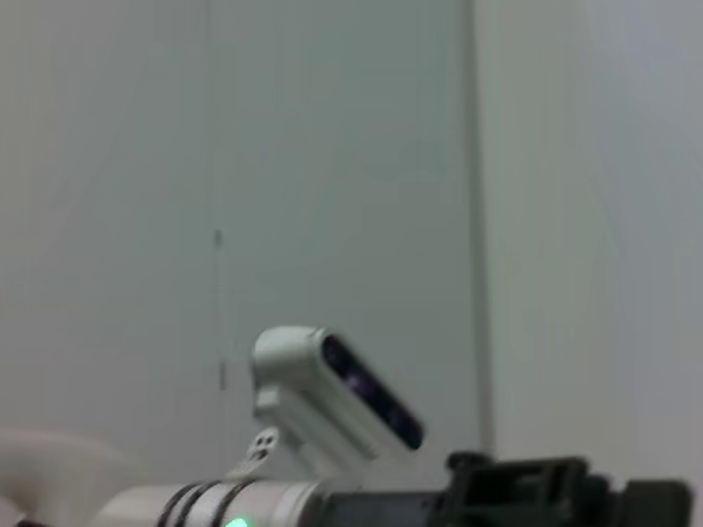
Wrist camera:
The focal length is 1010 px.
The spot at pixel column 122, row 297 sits 1.2 m from the camera.
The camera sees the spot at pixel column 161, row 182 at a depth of 1.2 m.
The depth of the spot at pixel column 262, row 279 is 1.2 m.
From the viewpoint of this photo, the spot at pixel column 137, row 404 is 1.2 m away.
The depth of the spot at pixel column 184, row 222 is 1.2 m.
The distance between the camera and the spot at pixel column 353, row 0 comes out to 1.2 m.
